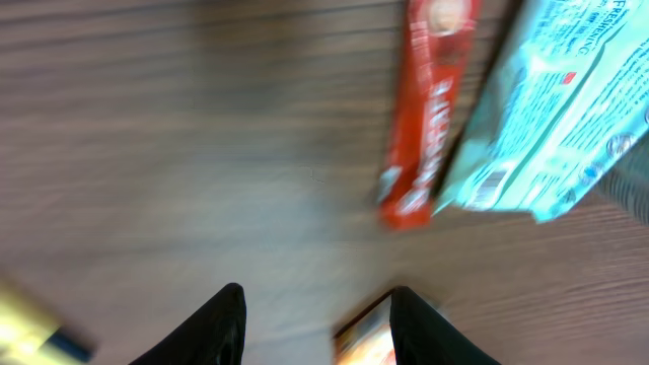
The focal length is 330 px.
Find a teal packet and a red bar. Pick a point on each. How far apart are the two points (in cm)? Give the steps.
Teal packet: pixel (553, 113), depth ≈ 13.7 cm
Red bar: pixel (426, 113), depth ≈ 14.5 cm
Gap across the image ≈ 5.1 cm
Depth gap = 14.5 − 13.7 = 0.8 cm
Total distance = √(gap across the image² + depth gap²) = √(5.1² + 0.8²) = 5.2 cm
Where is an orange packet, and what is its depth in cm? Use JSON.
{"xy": [367, 340], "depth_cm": 23.0}
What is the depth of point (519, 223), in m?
0.209
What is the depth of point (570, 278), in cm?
25.3
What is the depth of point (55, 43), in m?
0.117
